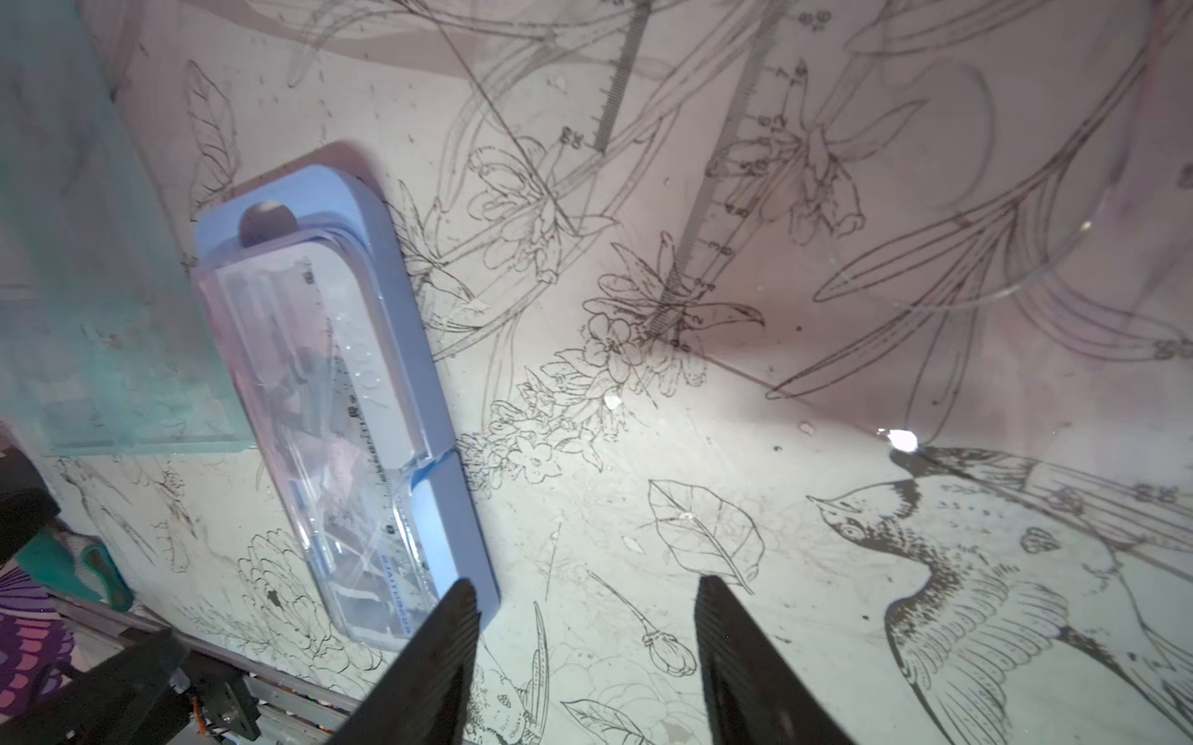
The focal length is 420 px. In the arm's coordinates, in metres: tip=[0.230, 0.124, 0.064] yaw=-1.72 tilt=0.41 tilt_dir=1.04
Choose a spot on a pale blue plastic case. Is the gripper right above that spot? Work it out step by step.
Pale blue plastic case: at (308, 298)
Spot straight below the gripper: (651, 467)
Offset right in the picture ≈ -0.130 m
Offset up in the picture ≈ 0.050 m
Picture right, in the arm's axes = (cos(yaw), sin(yaw)) = (cos(-1.72), sin(-1.72)) = (-0.149, -0.989)
Picture up, in the arm's axes = (-sin(yaw), cos(yaw)) = (0.989, -0.149)
Move = offset right × picture right + offset up × picture up = -0.130 × (-0.149, -0.989) + 0.050 × (0.989, -0.149) = (0.069, 0.121) m
Target = tip + move = (0.230, 0.124) + (0.069, 0.121) = (0.299, 0.245) m
Distance to move = √(0.069² + 0.121²) = 0.139 m
Lined up (within 0.02 m)? 0.139 ≥ 0.02, so no
